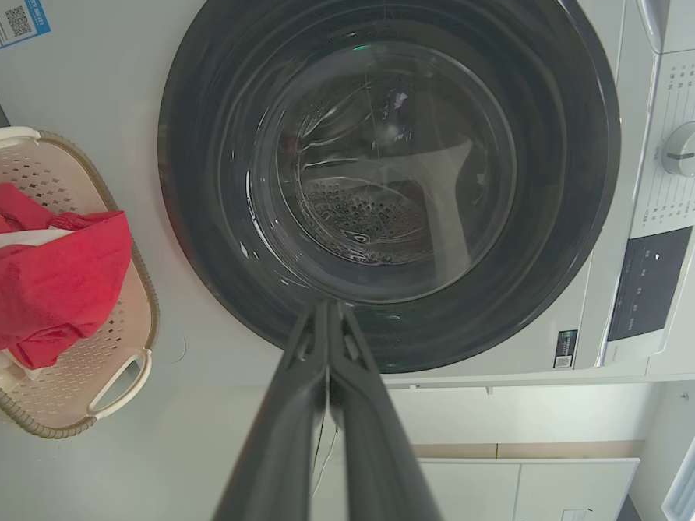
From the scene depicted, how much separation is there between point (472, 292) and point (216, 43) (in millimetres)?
373

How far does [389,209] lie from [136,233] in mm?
315

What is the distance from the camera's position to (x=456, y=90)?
1.315ft

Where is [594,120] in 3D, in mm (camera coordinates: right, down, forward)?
(224, -127, 348)

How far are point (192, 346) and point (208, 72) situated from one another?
368 millimetres

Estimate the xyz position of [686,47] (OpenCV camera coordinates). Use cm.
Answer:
(30.2, -19.1, 33.8)

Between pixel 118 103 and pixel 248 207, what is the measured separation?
174 millimetres

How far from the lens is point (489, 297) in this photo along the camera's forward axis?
0.442 metres

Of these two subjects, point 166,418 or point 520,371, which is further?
point 166,418

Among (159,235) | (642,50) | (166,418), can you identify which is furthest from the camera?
(166,418)

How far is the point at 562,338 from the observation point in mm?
485

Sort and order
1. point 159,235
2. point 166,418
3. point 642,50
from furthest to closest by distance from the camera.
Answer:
point 166,418 > point 159,235 > point 642,50

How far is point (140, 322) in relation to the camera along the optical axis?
1.567 feet

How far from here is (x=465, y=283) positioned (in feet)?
1.497

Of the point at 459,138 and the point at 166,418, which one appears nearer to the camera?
the point at 459,138

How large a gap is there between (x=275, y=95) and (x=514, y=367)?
0.461 m

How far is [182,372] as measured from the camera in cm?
56.4

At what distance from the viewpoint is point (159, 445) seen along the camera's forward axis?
0.682 meters

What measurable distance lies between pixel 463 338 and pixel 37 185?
50.3 centimetres

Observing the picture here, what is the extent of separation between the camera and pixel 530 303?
42.4 cm

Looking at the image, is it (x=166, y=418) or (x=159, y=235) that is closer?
(x=159, y=235)

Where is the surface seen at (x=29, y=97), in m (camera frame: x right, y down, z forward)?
(-0.347, -0.179, 0.397)

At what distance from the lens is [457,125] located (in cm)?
42.1
